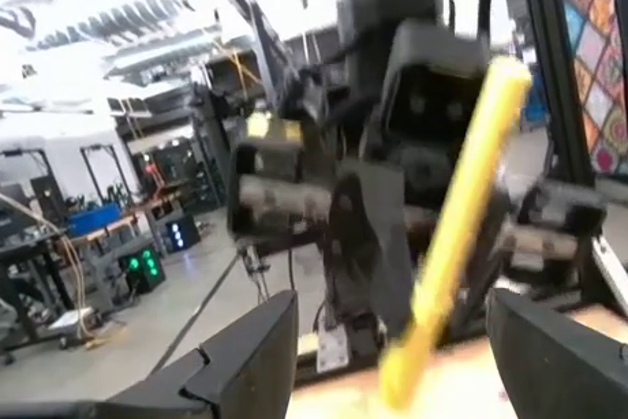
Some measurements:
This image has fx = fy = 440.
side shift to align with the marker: Right 23 millimeters.
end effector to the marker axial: 29 millimeters.
